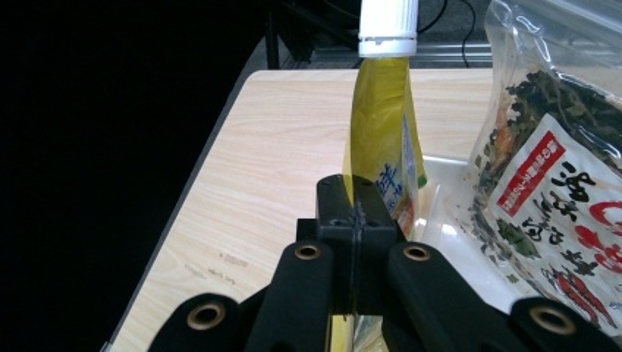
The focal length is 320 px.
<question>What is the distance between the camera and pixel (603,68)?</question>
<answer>13.0 cm</answer>
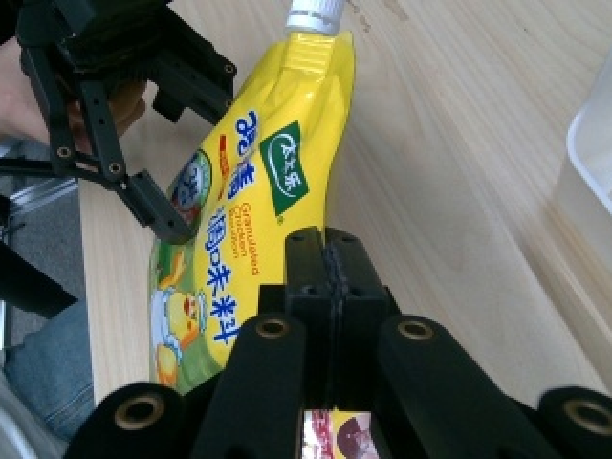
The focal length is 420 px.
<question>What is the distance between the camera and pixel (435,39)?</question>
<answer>28.8 cm</answer>
